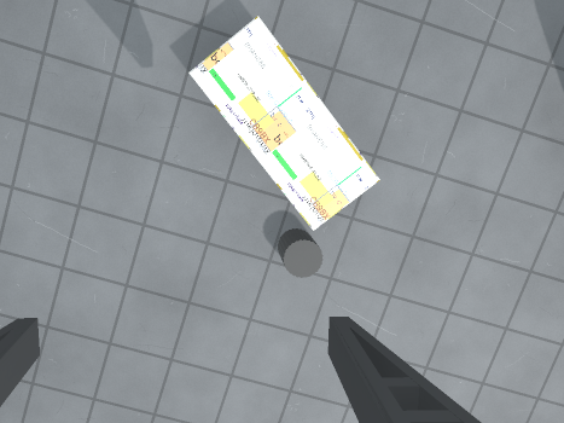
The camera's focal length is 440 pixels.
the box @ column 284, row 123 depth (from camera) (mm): 225
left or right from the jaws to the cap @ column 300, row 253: right
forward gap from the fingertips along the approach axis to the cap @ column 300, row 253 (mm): 123
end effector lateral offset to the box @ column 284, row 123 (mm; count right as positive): 42
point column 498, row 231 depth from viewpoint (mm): 266
